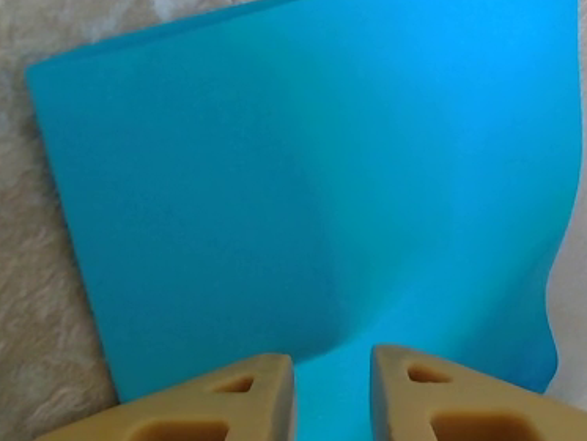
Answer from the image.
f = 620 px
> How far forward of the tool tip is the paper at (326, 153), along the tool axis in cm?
0.7
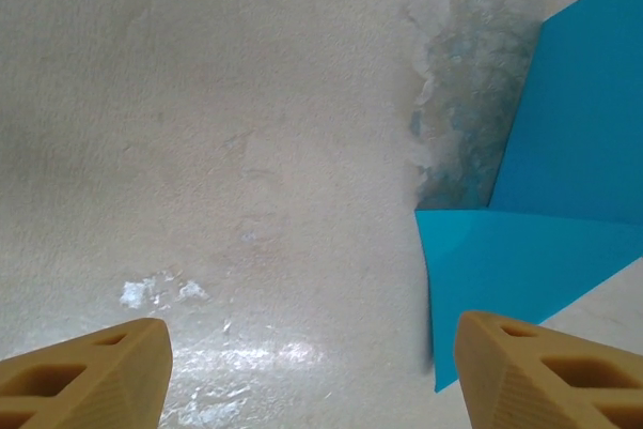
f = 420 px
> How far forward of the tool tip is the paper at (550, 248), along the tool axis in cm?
6.0
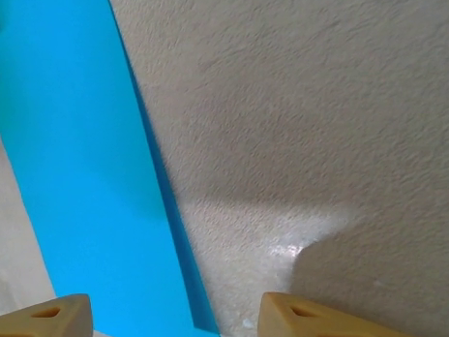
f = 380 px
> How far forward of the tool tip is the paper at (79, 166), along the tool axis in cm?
5.7
